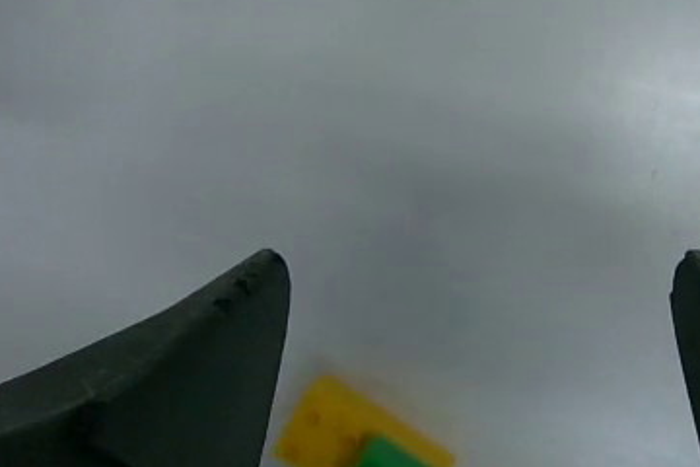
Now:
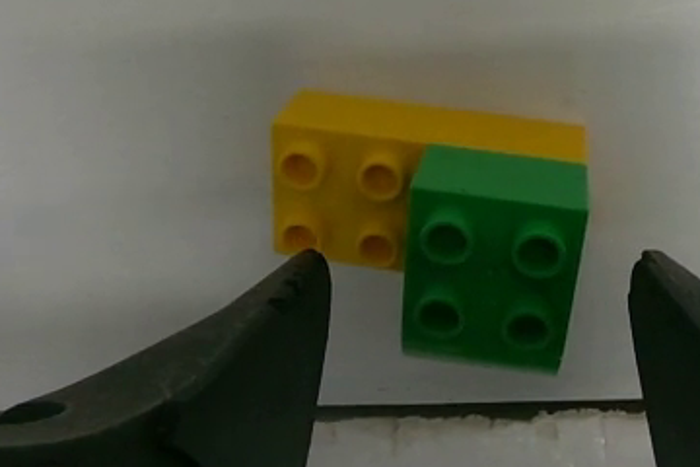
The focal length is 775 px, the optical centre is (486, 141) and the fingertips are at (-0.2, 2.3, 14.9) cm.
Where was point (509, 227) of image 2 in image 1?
out of view
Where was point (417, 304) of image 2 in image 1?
out of view
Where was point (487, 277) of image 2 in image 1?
out of view
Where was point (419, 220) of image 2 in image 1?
out of view
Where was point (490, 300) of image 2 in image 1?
out of view
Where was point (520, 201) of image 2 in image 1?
out of view
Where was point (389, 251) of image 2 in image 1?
out of view
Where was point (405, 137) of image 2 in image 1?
[364, 430]
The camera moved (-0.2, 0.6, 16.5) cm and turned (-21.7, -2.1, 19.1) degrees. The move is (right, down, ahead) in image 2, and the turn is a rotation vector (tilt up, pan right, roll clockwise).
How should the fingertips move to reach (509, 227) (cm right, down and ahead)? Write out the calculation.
Match in image 1: out of view, so can't triangulate
Depth by eye ≈ 13.3 cm
Right of the camera = (x − centre x) × depth ÷ focal length = (509 − 486) × 13.3 ÷ 775 = 0.4 cm
Down from the camera = (y − centre y) × depth ÷ focal length = (227 − 141) × 13.3 ÷ 775 = 1.5 cm
From the fingertips = (right, down, depth) − fingertips = (0.4, 1.5, 13.3) − (-0.2, 2.3, 14.9) = (0.6, -0.8, -1.6) cm
Between the fingers? maybe
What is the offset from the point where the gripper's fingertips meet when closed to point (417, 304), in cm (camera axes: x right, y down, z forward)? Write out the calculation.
Match in image 1: out of view, so can't triangulate
Depth by eye ≈ 13.9 cm
Right of the camera = (x − centre x) × depth ÷ focal length = (417 − 486) × 13.9 ÷ 775 = -1.2 cm
Down from the camera = (y − centre y) × depth ÷ focal length = (304 − 141) × 13.9 ÷ 775 = 2.9 cm
From the fingertips = (right, down, depth) − fingertips = (-1.2, 2.9, 13.9) − (-0.2, 2.3, 14.9) = (-1.0, 0.6, -1.0) cm
Between the fingers? yes
